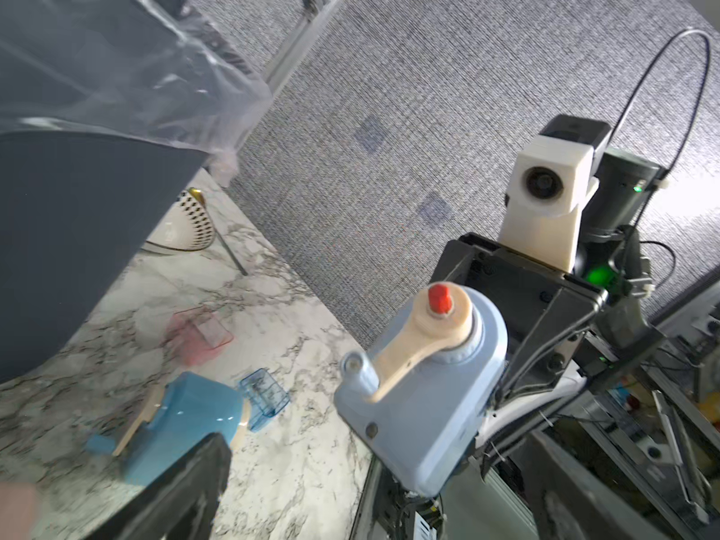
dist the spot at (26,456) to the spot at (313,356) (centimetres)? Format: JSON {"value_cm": 36.6}
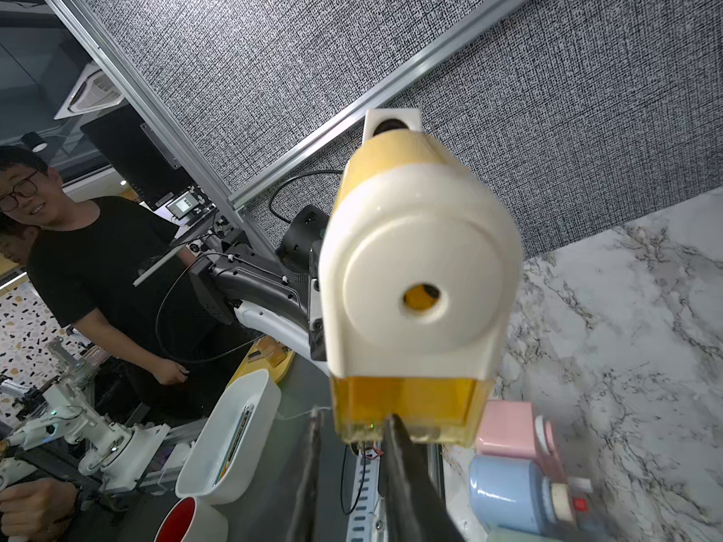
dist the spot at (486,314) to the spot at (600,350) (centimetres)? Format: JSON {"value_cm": 45.8}
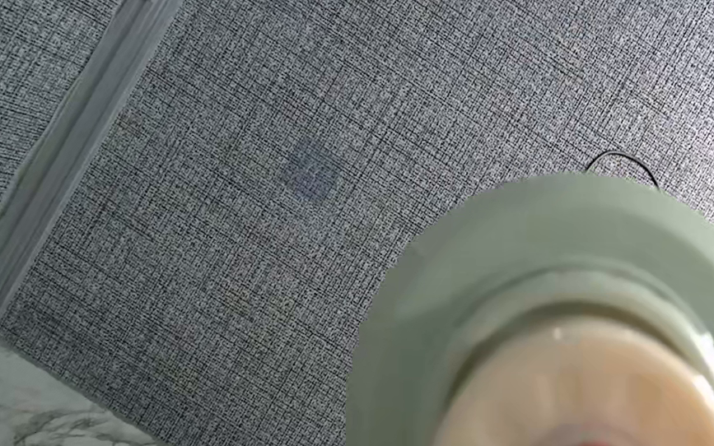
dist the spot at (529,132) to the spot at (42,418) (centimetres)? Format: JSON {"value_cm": 60.1}
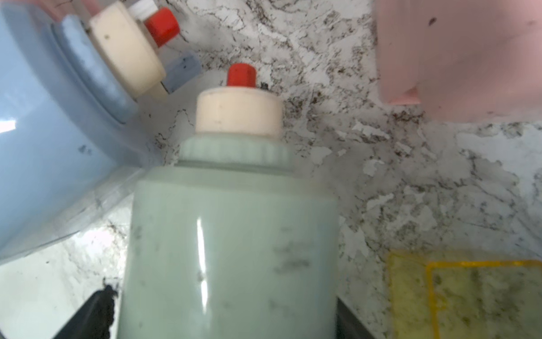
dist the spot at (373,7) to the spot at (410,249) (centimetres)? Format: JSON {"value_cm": 11.4}
